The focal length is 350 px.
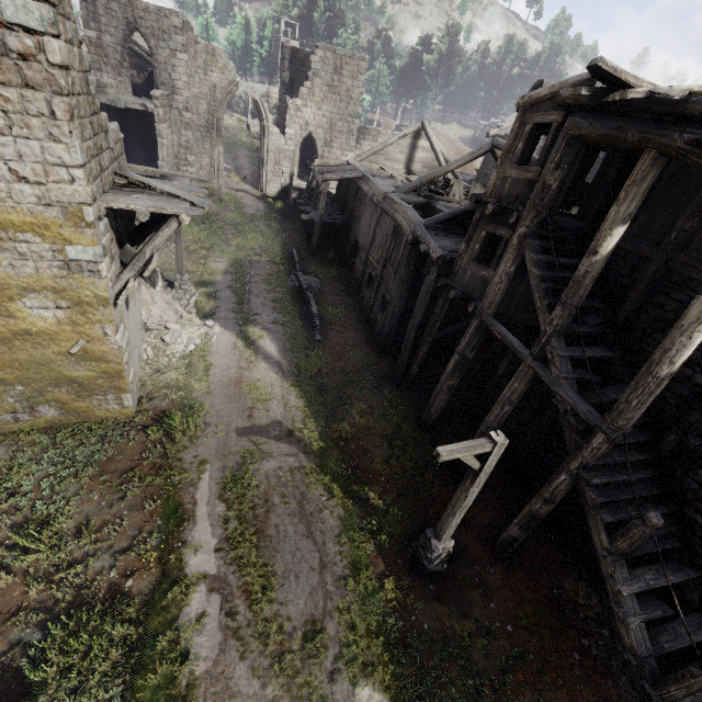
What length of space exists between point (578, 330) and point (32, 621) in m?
13.6

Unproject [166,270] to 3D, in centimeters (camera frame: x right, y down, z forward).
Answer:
(-977, -426, 1855)

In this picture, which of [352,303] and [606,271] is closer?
[606,271]

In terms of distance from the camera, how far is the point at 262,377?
13.6m

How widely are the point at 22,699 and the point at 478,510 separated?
10906 mm

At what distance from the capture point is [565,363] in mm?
8227

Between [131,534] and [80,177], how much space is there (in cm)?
832

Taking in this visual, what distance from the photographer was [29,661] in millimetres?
6707

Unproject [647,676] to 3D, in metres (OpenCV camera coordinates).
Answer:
(5.38, 5.90, 6.36)

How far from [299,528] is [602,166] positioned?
12.3 meters

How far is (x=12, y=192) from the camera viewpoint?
7.22m

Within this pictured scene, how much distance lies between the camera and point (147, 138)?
26.3 m

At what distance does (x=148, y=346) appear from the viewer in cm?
1350

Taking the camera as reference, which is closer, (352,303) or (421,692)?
(421,692)

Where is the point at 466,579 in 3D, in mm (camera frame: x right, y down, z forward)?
(3044, 6017, 9234)

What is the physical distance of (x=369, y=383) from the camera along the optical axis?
14758 mm

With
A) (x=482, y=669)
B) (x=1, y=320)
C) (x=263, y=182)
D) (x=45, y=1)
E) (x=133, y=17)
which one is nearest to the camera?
(x=45, y=1)

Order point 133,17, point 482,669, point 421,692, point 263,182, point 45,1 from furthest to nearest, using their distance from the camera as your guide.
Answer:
point 263,182, point 133,17, point 482,669, point 421,692, point 45,1

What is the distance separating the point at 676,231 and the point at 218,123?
30.1 metres

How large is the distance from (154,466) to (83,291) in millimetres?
5095

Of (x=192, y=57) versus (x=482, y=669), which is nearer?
(x=482, y=669)

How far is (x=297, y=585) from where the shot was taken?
827cm

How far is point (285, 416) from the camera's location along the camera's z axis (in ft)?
40.5
